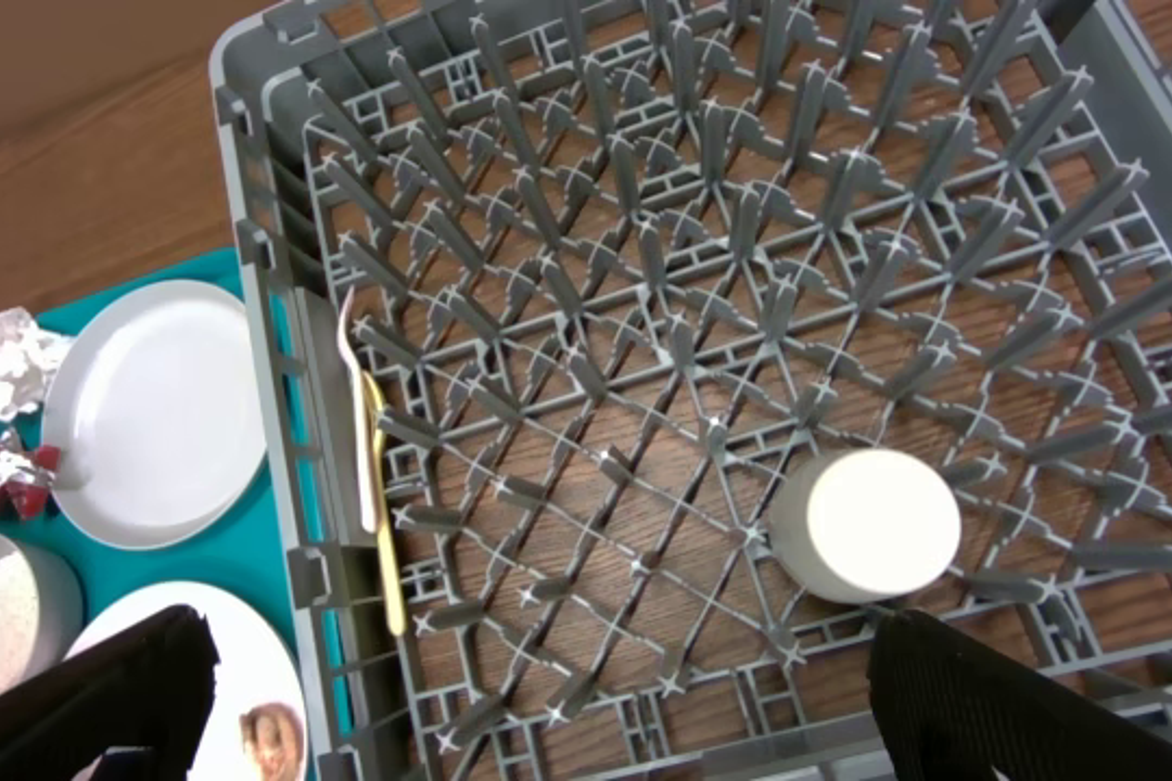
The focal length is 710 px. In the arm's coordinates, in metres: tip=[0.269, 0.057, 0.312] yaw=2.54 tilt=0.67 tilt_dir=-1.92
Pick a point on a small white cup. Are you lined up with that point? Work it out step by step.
Small white cup: pixel (862, 513)
Spot straight below the gripper: (654, 570)
Gap right in the image ≈ 0.088 m
Gap up in the image ≈ 0.026 m
Image right, in the arm's axes = (cos(yaw), sin(yaw)) = (cos(2.54), sin(2.54)) = (-0.824, 0.566)
Image up, in the arm's axes = (-sin(yaw), cos(yaw)) = (-0.566, -0.824)
Move = gap right × image right + gap up × image up = 0.088 × (-0.824, 0.566) + 0.026 × (-0.566, -0.824) = (-0.087, 0.028) m
New position = tip + move = (0.269, 0.057) + (-0.087, 0.028) = (0.182, 0.085) m
Distance to move = √((-0.087)² + 0.028²) = 0.091 m
Lined up (within 0.02 m)? 0.091 ≥ 0.02, so no
